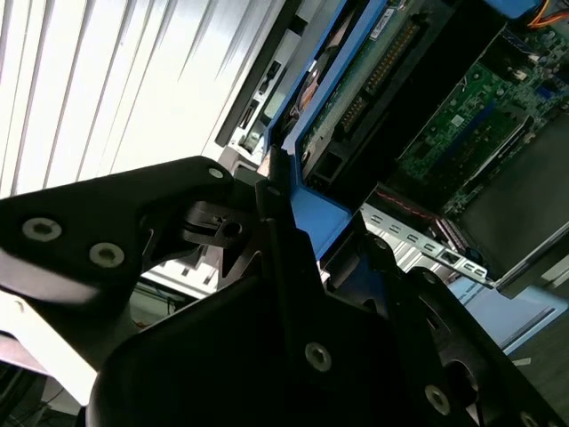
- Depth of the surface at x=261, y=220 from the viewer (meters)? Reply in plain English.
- The surface at x=261, y=220 sits 0.101 m from the camera.
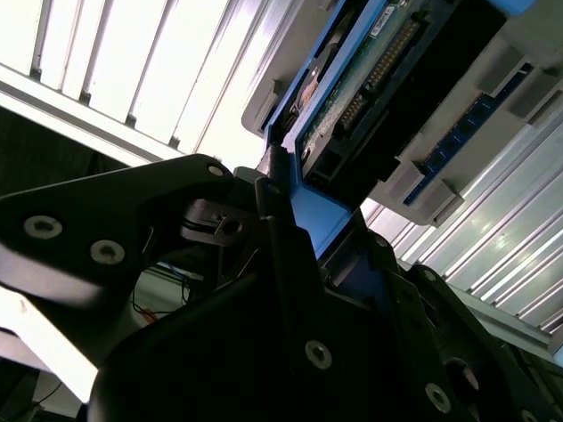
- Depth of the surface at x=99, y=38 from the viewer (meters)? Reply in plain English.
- The surface at x=99, y=38 sits 0.268 m from the camera.
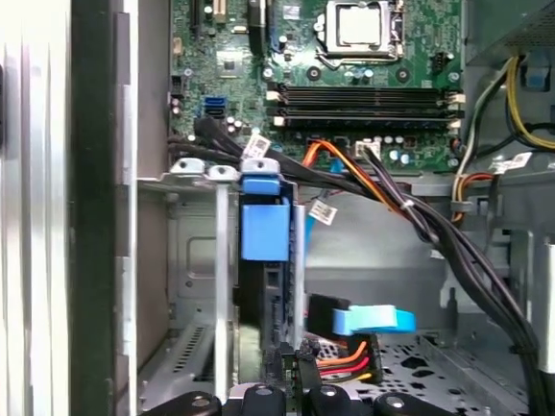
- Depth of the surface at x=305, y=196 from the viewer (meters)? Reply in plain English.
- The surface at x=305, y=196 sits 0.278 m from the camera.
